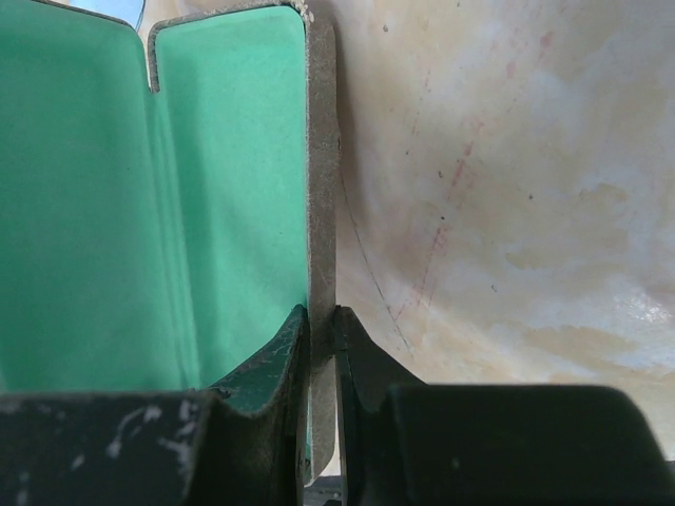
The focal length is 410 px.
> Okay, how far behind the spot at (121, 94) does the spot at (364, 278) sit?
Approximately 0.033 m.
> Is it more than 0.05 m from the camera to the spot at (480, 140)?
Yes.
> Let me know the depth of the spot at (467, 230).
Approximately 0.126 m.
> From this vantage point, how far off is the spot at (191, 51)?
Approximately 0.142 m.
